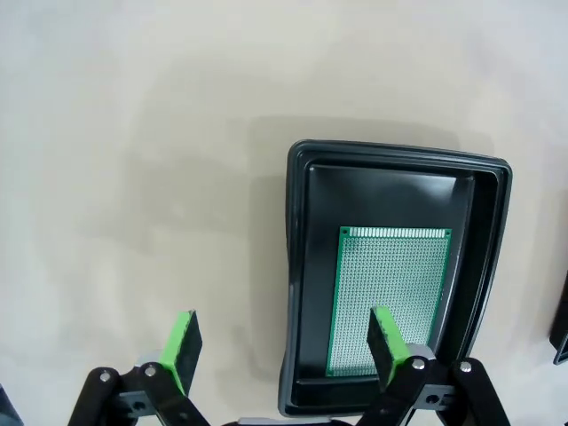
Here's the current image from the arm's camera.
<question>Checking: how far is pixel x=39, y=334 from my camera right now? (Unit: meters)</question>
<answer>0.216m or so.</answer>
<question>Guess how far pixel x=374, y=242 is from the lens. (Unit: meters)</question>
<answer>The camera is 0.202m from pixel x=374, y=242.</answer>
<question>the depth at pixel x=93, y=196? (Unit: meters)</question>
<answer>That's 0.191m.</answer>
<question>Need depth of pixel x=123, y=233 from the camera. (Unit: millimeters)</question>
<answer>Pixel x=123, y=233 sits about 198mm away.</answer>
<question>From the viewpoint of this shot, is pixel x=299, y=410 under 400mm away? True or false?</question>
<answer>True</answer>
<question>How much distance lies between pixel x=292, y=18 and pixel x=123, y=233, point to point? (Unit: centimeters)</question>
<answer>roughly 17.8cm</answer>
